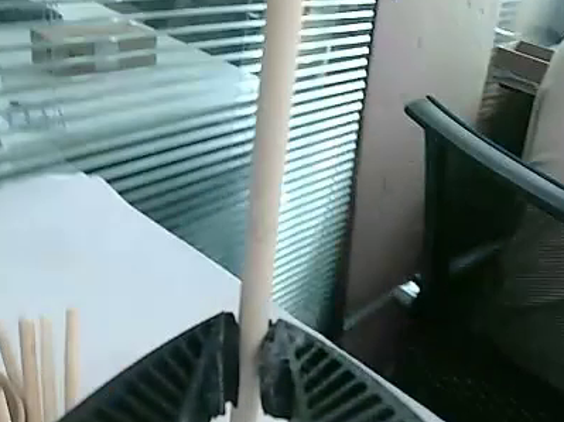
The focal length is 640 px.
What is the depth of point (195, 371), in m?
0.112
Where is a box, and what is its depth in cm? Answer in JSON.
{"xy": [67, 48], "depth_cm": 73.7}
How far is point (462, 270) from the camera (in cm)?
79.6
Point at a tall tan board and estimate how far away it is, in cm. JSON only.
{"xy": [438, 6], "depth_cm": 121.9}
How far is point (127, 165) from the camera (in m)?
0.855
